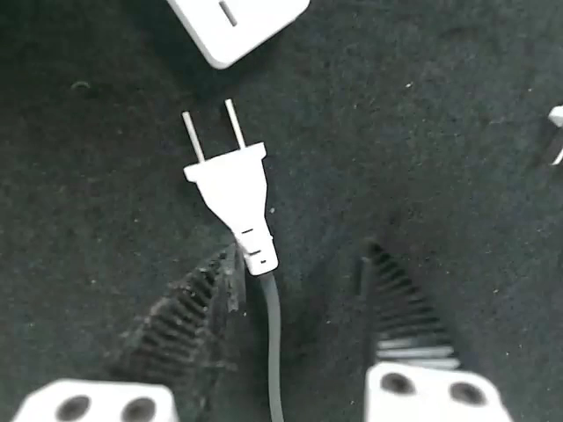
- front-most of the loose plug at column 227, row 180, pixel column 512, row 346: The loose plug at column 227, row 180
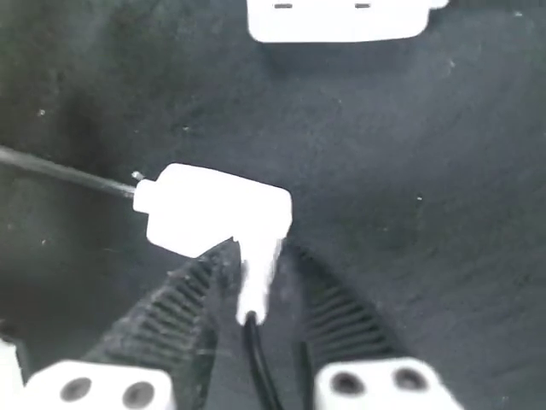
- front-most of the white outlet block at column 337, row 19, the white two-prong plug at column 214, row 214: The white outlet block
